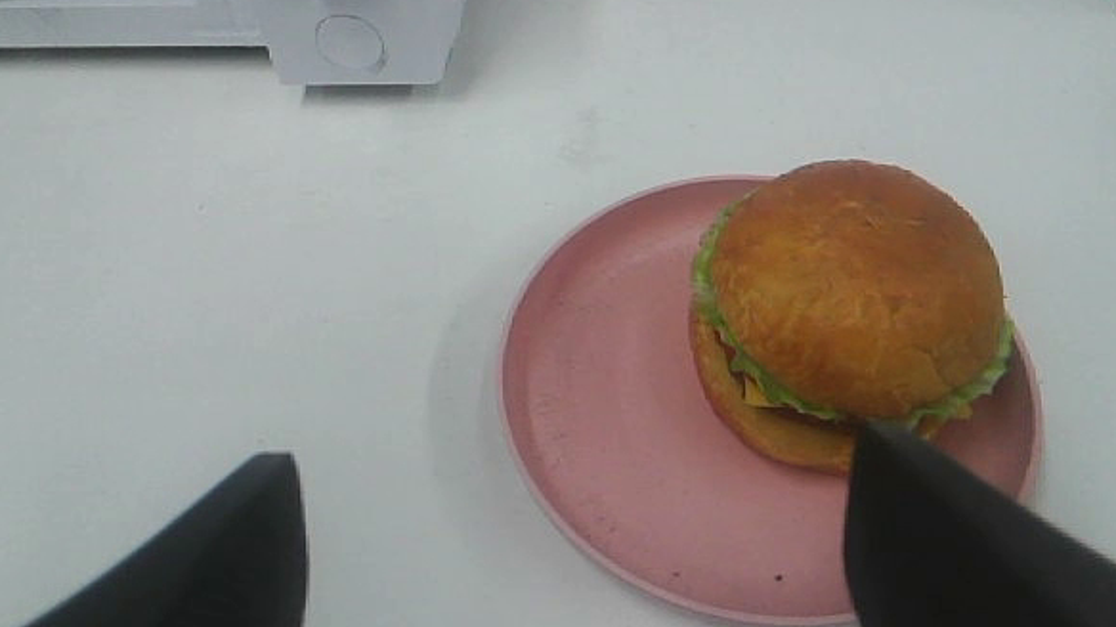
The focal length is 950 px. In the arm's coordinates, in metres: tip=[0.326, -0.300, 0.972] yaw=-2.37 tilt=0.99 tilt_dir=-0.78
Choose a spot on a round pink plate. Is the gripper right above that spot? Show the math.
Round pink plate: pixel (600, 410)
Going straight down, the gripper lands: below the image
Gap right in the image ≈ 0.016 m
Gap up in the image ≈ 0.139 m
Image right, in the arm's axes = (cos(yaw), sin(yaw)) = (cos(-2.37), sin(-2.37)) = (-0.717, -0.697)
Image up, in the arm's axes = (-sin(yaw), cos(yaw)) = (0.697, -0.717)
Move = gap right × image right + gap up × image up = 0.016 × (-0.717, -0.697) + 0.139 × (0.697, -0.717) = (0.085, -0.111) m
New position = tip + move = (0.326, -0.300) + (0.085, -0.111) = (0.411, -0.411) m
Distance to move = √(0.085² + (-0.111)²) = 0.140 m
Lined up (within 0.02 m)? 0.140 ≥ 0.02, so no
